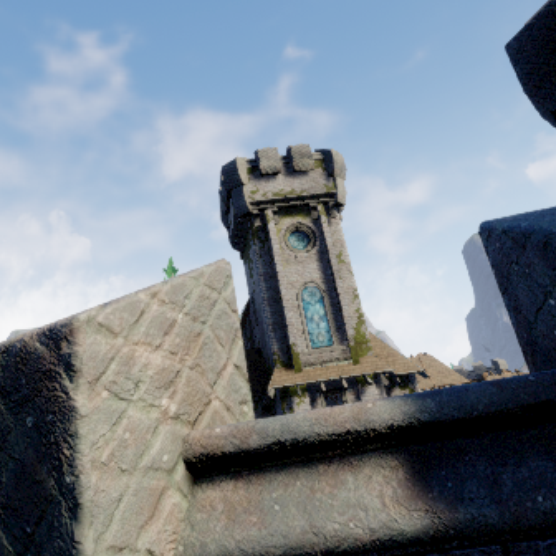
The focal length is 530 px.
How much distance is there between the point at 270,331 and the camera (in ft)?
103

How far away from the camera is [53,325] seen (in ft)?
6.98

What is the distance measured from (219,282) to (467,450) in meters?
1.49

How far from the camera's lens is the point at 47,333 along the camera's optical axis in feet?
6.90

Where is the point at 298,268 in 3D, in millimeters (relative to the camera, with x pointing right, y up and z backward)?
(1112, 713, -32711)

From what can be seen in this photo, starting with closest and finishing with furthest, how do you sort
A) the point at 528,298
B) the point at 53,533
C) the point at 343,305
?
the point at 53,533 < the point at 528,298 < the point at 343,305

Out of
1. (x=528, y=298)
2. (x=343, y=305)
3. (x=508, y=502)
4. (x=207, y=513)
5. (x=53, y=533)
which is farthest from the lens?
(x=343, y=305)

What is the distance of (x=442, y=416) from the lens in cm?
230

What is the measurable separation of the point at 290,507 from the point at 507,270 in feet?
5.54

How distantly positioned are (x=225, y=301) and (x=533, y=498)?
1675 millimetres

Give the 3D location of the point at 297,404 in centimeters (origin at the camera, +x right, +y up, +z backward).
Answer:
(87, -672, -3006)

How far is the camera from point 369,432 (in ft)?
7.62

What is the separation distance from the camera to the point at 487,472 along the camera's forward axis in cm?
221

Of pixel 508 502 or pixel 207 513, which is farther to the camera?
pixel 207 513

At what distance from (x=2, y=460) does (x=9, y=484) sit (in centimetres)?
10

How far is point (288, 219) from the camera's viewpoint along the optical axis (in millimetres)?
33656

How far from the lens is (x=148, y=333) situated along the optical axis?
7.81 ft

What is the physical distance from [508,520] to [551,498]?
17 cm

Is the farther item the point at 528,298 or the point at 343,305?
the point at 343,305

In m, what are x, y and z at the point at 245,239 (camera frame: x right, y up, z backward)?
(-2.27, 2.71, -34.86)

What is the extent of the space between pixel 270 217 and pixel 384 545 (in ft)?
103

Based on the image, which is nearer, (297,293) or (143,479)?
(143,479)

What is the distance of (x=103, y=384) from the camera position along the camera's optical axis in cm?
207
